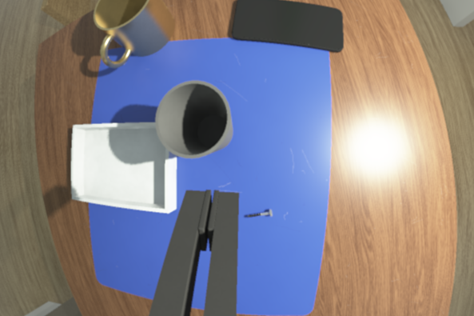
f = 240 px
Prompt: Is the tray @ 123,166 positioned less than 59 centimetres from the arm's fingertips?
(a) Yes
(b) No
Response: a

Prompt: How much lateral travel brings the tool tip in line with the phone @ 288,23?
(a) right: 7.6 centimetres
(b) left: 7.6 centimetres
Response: a

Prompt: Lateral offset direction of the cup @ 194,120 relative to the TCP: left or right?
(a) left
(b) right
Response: a

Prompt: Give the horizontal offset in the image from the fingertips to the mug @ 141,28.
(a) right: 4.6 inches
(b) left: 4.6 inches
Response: b

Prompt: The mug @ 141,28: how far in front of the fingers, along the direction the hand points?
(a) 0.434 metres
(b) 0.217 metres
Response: b

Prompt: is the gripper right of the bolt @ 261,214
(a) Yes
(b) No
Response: b

